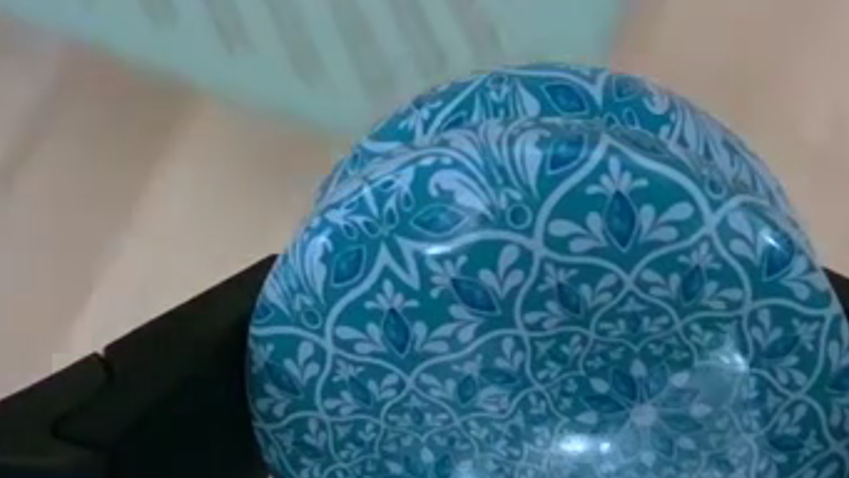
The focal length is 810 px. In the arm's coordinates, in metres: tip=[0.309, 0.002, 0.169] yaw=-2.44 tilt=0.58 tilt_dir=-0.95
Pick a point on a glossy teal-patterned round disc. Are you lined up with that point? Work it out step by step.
Glossy teal-patterned round disc: at (553, 329)
Where the gripper would land: (532, 292)
Gap right in the image: about -0.004 m
Gap up in the image: about -0.005 m
Image right, in the arm's axes = (cos(yaw), sin(yaw)) = (cos(-2.44), sin(-2.44)) = (-0.764, -0.645)
Image up, in the arm's axes = (-sin(yaw), cos(yaw)) = (0.645, -0.764)
Move = gap right * image right + gap up * image up = -0.004 * (-0.764, -0.645) + (-0.005) * (0.645, -0.764) = (0.000, 0.006) m
Goal = tip + move = (0.309, 0.002) + (0.000, 0.006) = (0.309, 0.008) m
Distance to move = sqrt(0.000^2 + 0.006^2) = 0.006 m
Lined up (within 0.02 m)? 0.006 < 0.02, so yes
